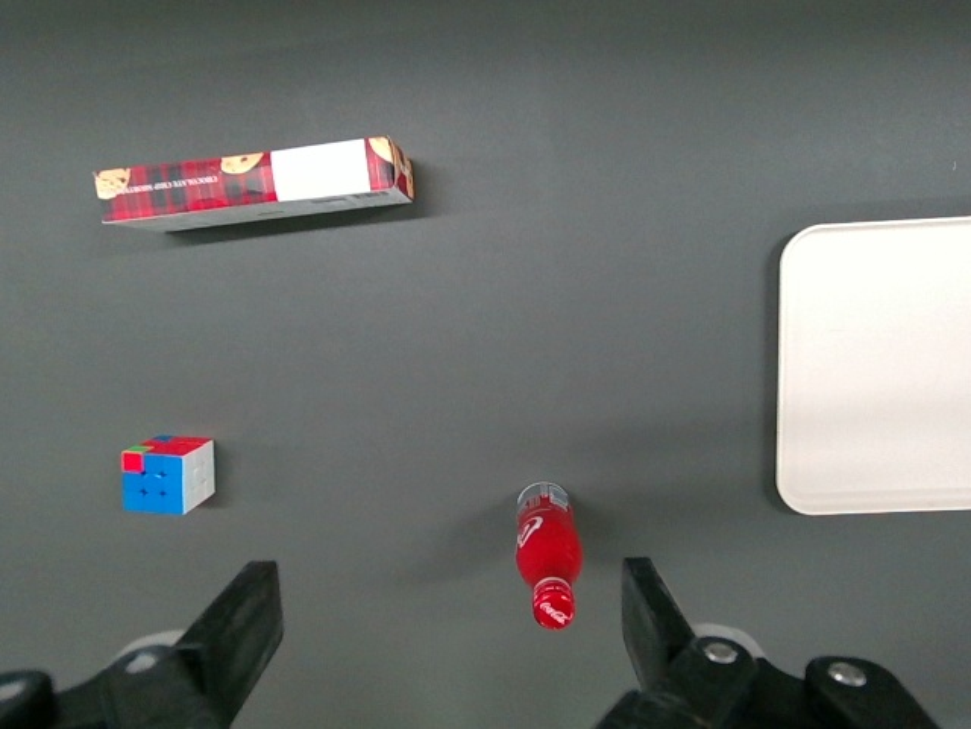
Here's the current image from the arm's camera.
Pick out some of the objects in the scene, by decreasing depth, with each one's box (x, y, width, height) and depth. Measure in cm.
1. white tray: [777, 217, 194, 298]; 53.4 cm
2. Rubik's cube: [121, 434, 94, 81]; 51.7 cm
3. red cookie box: [94, 137, 320, 94]; 44.6 cm
4. red bottle: [516, 481, 67, 149]; 43.8 cm

